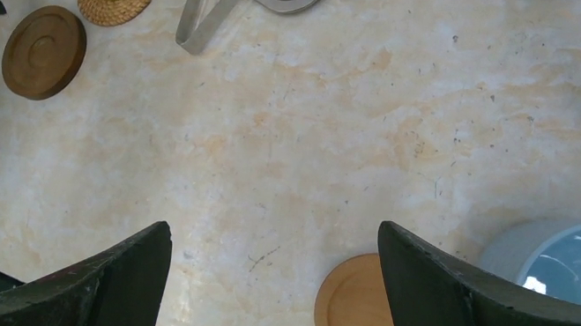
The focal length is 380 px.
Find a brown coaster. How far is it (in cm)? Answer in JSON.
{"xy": [46, 45], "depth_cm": 42.3}
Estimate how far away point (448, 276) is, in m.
0.091
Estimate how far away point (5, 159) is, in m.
0.415
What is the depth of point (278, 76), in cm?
33.7
